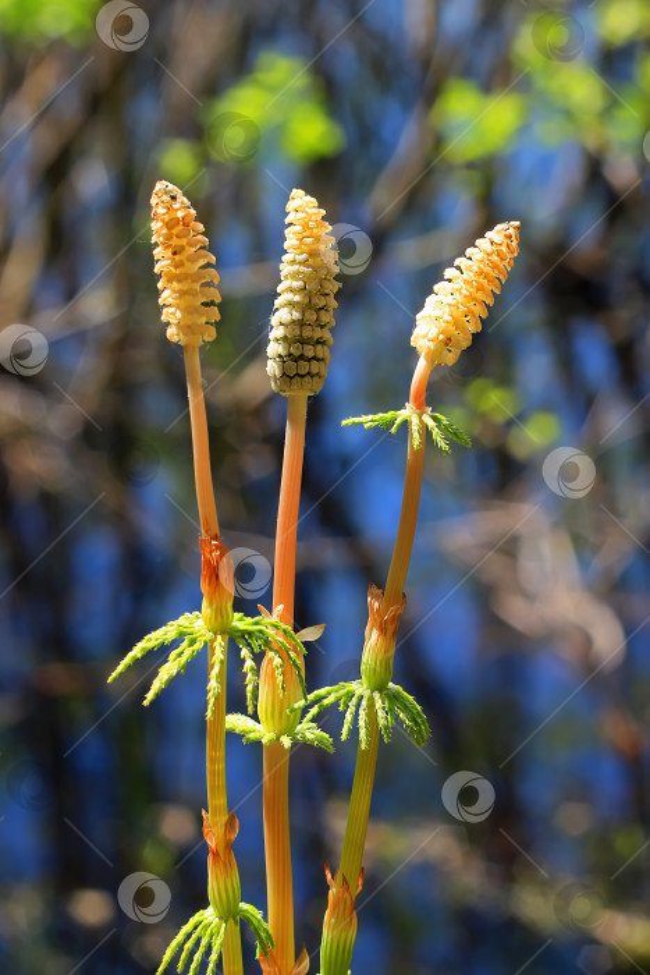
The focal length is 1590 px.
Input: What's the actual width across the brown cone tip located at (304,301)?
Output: 0.8 cm
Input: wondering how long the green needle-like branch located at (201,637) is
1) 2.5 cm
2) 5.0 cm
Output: 1
